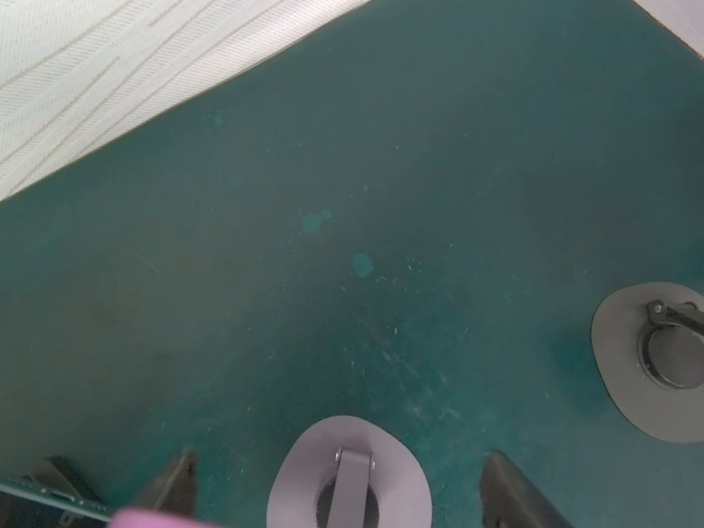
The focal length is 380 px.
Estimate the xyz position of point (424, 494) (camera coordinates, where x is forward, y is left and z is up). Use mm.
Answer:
(205, -38, -114)

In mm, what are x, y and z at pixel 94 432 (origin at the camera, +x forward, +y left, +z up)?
(217, 149, -91)

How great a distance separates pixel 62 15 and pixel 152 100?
77 mm

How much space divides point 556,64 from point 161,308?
1.074 ft

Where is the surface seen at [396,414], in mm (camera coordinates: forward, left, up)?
(218, -25, -79)

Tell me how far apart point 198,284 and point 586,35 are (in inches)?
13.32

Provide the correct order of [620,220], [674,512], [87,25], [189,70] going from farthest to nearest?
[189,70], [620,220], [87,25], [674,512]

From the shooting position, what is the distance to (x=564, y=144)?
27.0 cm

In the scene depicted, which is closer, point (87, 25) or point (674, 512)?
point (674, 512)

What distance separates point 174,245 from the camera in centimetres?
25.1

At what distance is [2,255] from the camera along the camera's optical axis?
25.1cm

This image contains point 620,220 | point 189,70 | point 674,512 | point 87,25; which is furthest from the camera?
point 189,70

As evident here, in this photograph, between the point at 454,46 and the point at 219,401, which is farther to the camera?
the point at 454,46

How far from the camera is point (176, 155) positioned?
274mm

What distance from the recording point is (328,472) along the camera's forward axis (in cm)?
20.8

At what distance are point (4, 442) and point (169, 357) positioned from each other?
0.333ft

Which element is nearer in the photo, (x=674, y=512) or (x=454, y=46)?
(x=674, y=512)

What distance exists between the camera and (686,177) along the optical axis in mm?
261

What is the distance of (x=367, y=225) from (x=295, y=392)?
0.355ft

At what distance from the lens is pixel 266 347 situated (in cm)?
23.0

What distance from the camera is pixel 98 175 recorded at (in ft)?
0.883

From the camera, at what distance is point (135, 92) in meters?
0.275

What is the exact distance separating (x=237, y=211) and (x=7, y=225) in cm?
16.4
